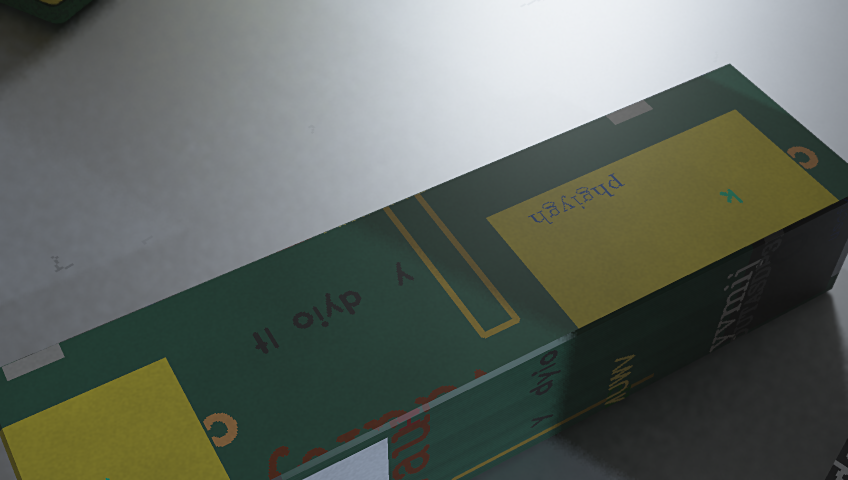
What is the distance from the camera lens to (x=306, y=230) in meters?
0.27

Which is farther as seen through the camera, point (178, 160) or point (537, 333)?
point (178, 160)

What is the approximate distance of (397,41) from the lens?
1.041ft

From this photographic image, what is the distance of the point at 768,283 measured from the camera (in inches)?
9.31

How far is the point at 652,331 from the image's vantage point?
8.76 inches

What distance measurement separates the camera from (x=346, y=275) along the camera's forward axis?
21.5 cm

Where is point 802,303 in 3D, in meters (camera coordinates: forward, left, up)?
(0.254, -0.086, -0.014)

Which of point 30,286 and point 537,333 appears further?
point 30,286

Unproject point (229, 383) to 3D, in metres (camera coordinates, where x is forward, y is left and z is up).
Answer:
(0.198, 0.034, -0.025)

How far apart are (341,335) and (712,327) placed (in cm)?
8.2

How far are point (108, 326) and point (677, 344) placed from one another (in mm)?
114

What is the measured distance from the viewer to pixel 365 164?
0.28 metres

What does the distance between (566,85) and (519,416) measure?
119mm

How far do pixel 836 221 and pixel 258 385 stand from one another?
4.88 inches

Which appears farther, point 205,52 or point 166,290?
point 205,52

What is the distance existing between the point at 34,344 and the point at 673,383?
0.458 ft

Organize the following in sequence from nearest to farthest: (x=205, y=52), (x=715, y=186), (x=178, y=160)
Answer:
(x=715, y=186) < (x=178, y=160) < (x=205, y=52)

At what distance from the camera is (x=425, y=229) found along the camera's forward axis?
223 mm

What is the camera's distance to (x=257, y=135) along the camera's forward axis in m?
0.29

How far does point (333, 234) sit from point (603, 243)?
5.3 centimetres

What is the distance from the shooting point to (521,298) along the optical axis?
212mm

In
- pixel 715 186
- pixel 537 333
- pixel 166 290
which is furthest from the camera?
pixel 166 290

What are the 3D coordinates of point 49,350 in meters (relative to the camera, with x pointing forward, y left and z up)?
(0.203, 0.068, -0.020)
